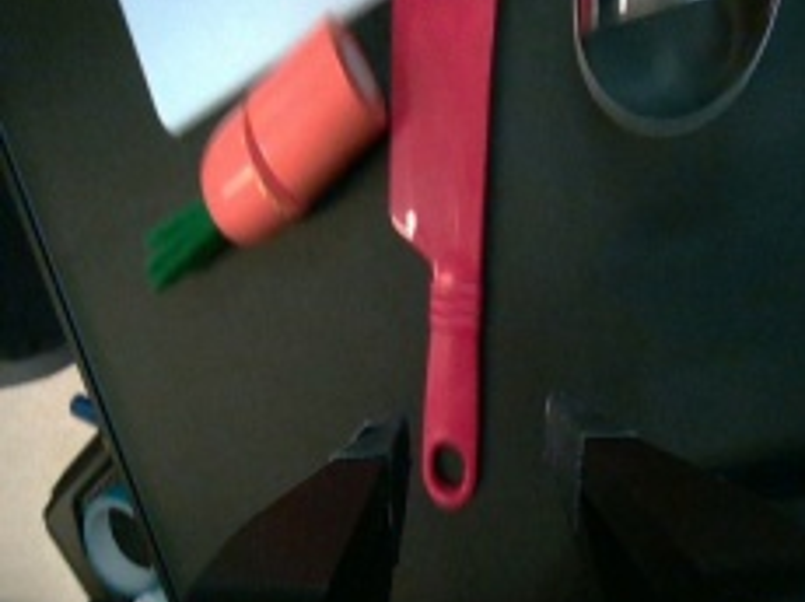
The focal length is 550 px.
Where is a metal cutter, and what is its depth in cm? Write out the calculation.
Location: (684, 8)
Opposite edges: (575, 28), (771, 28)
Span in the image = 771 - 575 = 196 px
Real span ≈ 5.6 cm
Distance = focal length × real span / span in the image = 550 × 5.6 / 196 = 15.7 cm
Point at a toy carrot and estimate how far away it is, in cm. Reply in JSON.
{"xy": [281, 138], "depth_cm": 19.9}
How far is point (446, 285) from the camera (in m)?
0.22
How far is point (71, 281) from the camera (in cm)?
28.7
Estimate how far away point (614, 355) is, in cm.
20.9
